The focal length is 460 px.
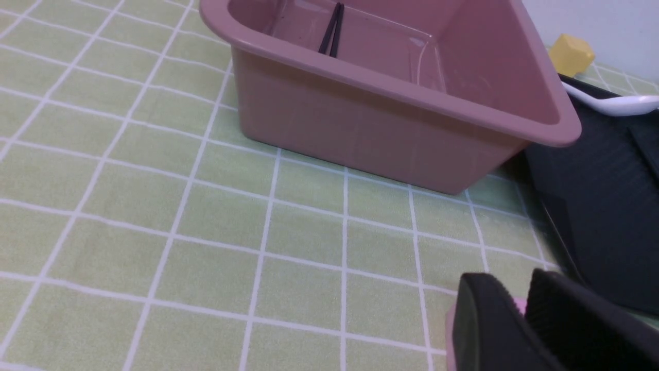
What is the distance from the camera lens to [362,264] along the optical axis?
0.892ft

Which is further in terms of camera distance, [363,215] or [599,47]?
[599,47]

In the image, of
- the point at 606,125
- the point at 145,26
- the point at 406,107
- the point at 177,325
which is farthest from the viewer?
the point at 606,125

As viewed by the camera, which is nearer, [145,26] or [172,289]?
[172,289]

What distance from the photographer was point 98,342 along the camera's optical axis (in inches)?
7.88

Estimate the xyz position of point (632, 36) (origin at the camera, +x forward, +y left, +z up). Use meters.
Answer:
(0.593, -0.383, 0.197)

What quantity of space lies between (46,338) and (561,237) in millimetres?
305

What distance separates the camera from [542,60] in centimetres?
32.9

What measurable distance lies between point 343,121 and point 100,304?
0.526 feet

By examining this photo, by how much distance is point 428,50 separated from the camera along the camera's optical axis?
484 millimetres

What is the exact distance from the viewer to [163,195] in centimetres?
26.1

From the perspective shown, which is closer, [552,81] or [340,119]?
[340,119]

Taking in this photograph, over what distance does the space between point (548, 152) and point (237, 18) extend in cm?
28.6

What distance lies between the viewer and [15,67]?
0.294 metres

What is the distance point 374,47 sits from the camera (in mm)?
453

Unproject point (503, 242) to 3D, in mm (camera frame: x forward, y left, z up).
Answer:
(322, -118, -36)

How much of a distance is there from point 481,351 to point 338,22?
415 millimetres

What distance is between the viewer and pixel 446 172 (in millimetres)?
311

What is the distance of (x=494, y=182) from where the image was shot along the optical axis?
0.368 metres

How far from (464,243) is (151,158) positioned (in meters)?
0.205

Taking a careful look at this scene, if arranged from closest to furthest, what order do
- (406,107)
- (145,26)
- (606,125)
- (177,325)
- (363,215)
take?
(177,325) < (406,107) < (363,215) < (145,26) < (606,125)

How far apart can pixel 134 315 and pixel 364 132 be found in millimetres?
161

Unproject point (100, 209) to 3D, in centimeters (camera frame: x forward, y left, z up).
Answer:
(24.3, 12.1, -1.0)
